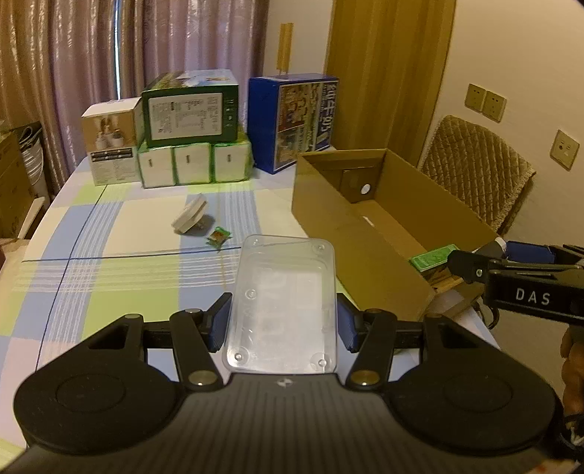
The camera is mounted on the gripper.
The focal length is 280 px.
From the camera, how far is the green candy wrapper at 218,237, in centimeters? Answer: I'd say 45.6 cm.
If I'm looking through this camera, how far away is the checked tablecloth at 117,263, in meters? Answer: The camera is 0.394 m from the checked tablecloth at 117,263.
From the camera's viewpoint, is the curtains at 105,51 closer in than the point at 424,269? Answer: No
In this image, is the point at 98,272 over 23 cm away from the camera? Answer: Yes
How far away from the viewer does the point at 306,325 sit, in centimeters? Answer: I'd estimate 12.7 cm.
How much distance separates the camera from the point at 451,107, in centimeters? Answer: 83.9 cm.
